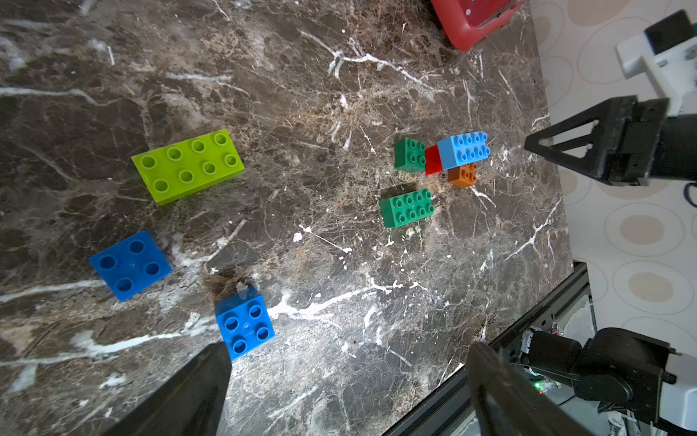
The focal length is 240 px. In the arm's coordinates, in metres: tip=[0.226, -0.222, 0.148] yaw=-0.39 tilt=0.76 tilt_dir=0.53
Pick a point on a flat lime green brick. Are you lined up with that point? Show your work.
Flat lime green brick: pixel (187, 165)
Going straight down, the gripper lands at: (265, 295)
Error right in the picture ~ -0.063 m
Error up in the picture ~ 0.094 m
Picture right, in the arm's axes = (cos(yaw), sin(yaw)) = (cos(-0.39), sin(-0.39)) = (0.925, -0.380)
Picture up, in the arm's axes = (-sin(yaw), cos(yaw)) = (0.380, 0.925)
Move = error right * picture right + error up * picture up = -0.063 * (0.925, -0.380) + 0.094 * (0.380, 0.925) = (-0.023, 0.111) m
New position = tip + move = (0.226, -0.222) + (-0.023, 0.111) = (0.203, -0.111) m
Length of the move = sqrt((-0.023)**2 + 0.111**2) = 0.113 m
Lined up (within 0.02 m)? 0.113 >= 0.02, so no
